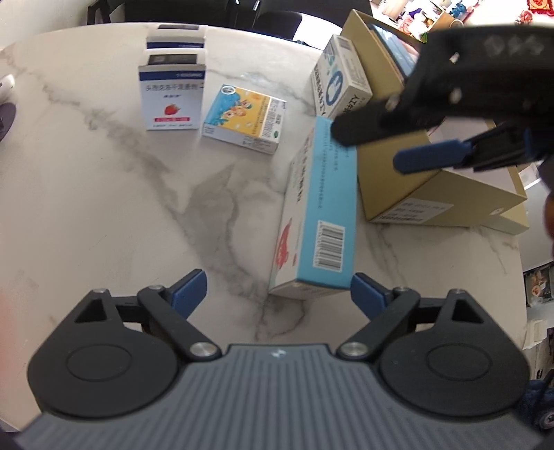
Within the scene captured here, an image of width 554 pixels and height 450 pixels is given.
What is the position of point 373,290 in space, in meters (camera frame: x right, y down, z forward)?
(0.045, 0.037, 0.114)

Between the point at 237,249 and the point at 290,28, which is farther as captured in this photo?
the point at 290,28

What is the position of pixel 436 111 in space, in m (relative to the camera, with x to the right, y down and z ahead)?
(0.055, -0.035, 0.072)

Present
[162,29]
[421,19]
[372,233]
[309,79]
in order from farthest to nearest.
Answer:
[421,19] > [309,79] > [372,233] > [162,29]

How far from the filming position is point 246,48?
1.084ft

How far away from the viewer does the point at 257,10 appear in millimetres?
580

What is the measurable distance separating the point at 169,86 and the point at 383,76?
213mm

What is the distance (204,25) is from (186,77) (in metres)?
0.074

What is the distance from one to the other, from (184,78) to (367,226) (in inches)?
9.18

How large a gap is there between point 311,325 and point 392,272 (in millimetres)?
112

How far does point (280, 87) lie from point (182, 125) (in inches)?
5.84

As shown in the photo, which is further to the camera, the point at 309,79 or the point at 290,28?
the point at 290,28

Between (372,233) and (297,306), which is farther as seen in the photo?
(372,233)

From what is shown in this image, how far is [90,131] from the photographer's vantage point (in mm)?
211

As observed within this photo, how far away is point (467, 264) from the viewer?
306mm

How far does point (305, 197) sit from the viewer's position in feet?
0.578

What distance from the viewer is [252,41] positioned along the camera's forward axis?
343 millimetres

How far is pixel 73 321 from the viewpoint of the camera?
0.061 meters

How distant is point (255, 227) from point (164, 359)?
180mm

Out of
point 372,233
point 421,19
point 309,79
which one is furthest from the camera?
point 421,19

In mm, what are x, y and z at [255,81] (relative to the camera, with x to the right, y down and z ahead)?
(-30, -172, 305)

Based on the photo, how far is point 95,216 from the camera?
0.186 meters

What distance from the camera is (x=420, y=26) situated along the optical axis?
224.8cm
